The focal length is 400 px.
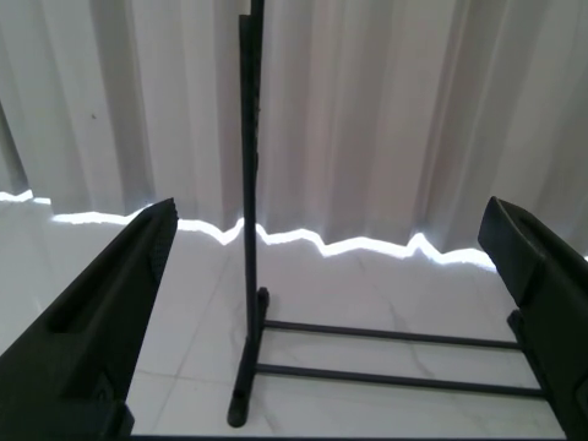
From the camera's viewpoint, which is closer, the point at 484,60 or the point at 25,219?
the point at 484,60

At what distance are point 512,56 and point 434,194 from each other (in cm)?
42.7

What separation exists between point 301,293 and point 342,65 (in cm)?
65.4

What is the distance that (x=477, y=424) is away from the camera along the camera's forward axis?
0.862 m

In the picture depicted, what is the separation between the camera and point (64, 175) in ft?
4.473

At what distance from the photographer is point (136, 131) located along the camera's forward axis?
1272 mm

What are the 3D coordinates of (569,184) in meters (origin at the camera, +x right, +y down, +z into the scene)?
(0.809, -0.106, 1.165)

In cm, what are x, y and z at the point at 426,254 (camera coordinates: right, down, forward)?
(44.3, 11.3, 133.3)

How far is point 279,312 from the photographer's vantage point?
1114 mm

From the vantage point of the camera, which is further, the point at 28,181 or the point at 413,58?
the point at 28,181

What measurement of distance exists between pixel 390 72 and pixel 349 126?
182mm

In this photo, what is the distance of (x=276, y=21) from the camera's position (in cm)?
105.3

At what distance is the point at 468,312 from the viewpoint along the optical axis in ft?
3.763

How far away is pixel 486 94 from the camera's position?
3.453 ft

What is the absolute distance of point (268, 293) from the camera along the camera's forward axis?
1157 mm

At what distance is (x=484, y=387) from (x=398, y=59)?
33.58 inches

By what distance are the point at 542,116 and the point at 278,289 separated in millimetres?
863

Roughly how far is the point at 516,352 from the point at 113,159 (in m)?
1.313

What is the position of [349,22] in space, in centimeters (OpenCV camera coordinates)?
(14.4, -51.3, 103.6)

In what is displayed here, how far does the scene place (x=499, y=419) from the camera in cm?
87.2

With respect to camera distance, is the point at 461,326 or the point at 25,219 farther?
the point at 25,219
